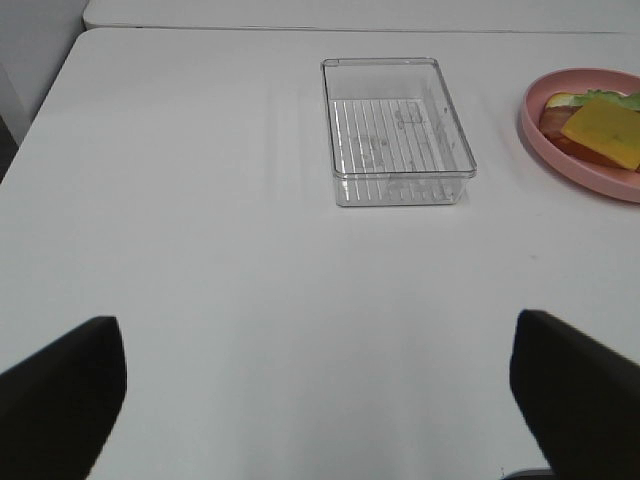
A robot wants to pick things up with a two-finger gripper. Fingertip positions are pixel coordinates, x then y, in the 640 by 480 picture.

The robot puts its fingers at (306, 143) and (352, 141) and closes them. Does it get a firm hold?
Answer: Yes

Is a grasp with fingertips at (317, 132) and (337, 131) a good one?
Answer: Yes

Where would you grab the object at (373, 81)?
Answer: [[315, 142], [345, 144]]

